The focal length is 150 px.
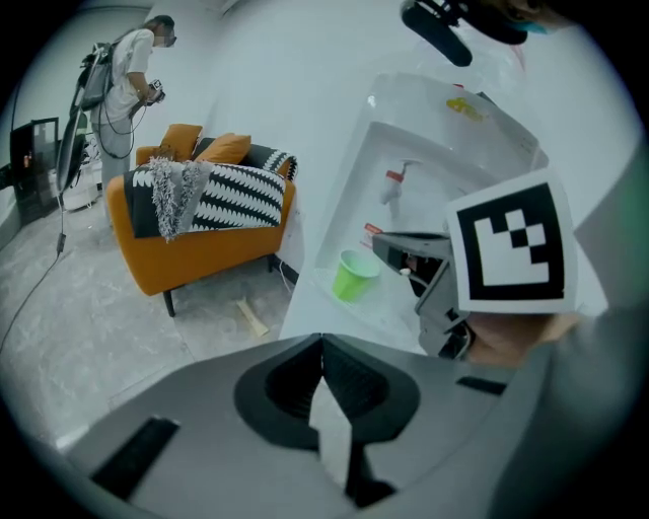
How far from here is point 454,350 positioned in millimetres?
98

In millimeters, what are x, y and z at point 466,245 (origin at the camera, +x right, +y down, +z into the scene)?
(75, -7, 64)

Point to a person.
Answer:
(133, 62)

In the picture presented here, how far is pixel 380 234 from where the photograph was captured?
167 mm

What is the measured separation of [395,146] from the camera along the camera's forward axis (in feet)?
0.620

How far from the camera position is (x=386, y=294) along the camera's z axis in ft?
0.919

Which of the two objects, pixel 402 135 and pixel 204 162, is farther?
pixel 204 162

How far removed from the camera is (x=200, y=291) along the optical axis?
0.616 metres

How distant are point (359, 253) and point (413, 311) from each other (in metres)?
0.153

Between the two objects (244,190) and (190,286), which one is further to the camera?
(190,286)

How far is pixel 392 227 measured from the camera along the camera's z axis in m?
0.248

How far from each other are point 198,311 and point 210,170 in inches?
22.29

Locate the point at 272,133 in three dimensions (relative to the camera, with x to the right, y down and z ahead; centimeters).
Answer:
(-27.4, -66.4, 65.1)

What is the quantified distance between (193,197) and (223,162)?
27.3 centimetres

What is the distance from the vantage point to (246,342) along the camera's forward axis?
528mm

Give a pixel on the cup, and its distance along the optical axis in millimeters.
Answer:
(355, 275), 248 millimeters

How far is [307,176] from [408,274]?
0.643 meters

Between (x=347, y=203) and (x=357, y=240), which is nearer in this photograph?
(x=347, y=203)

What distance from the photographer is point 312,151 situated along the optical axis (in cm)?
57.9
